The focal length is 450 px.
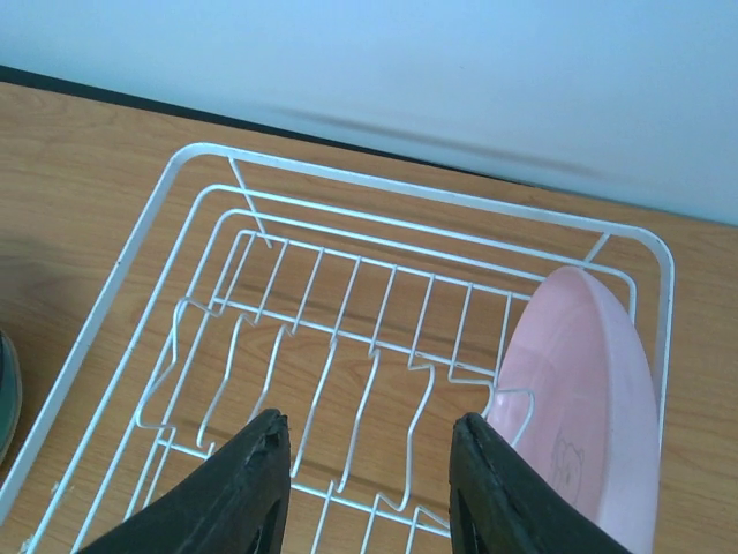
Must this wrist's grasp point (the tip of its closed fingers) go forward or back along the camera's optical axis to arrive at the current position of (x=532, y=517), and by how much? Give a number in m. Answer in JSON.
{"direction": "back", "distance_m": 0.041}

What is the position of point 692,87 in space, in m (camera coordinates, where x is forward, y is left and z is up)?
(0.277, -0.201, 0.116)

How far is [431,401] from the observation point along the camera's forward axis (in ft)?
1.102

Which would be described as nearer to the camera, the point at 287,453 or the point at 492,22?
the point at 287,453

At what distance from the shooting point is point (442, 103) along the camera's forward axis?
35.7 centimetres

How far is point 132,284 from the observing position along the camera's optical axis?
1.281 ft

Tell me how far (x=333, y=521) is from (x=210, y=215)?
274mm

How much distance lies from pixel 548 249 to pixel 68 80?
547 mm

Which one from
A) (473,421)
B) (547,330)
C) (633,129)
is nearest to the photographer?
(473,421)

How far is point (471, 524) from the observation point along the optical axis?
0.262ft

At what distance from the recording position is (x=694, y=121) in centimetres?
29.8

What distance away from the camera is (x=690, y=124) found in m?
0.301

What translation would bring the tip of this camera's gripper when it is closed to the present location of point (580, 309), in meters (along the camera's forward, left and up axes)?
(0.114, -0.097, 0.016)

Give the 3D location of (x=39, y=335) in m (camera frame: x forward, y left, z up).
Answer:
(0.379, 0.280, -0.051)

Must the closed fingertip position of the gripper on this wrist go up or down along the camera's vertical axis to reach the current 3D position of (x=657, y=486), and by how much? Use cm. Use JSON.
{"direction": "down", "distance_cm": 3.0}

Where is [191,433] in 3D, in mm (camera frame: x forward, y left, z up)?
(340, 134, -120)

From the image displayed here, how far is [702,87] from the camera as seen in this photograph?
275mm

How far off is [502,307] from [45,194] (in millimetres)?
439

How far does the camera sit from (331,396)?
0.342 meters

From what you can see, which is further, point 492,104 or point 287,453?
point 492,104

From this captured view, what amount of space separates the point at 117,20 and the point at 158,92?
0.088m

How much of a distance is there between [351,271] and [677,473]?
0.275m

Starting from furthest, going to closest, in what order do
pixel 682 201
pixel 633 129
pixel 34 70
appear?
pixel 34 70 → pixel 682 201 → pixel 633 129

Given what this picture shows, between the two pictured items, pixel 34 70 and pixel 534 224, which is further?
pixel 34 70

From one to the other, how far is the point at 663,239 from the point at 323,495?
1.098 feet

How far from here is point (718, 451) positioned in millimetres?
308

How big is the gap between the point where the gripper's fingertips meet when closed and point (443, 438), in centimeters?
25.1
